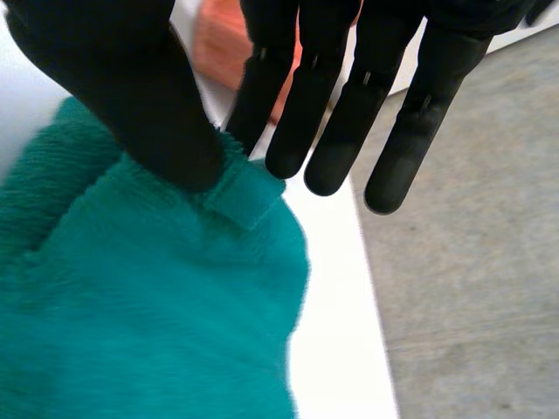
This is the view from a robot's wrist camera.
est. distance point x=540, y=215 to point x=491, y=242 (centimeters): 9
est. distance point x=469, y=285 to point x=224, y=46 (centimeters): 54
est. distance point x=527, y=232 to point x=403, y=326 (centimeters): 26
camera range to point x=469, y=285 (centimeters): 58
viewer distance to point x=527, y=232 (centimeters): 57
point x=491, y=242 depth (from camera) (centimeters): 59
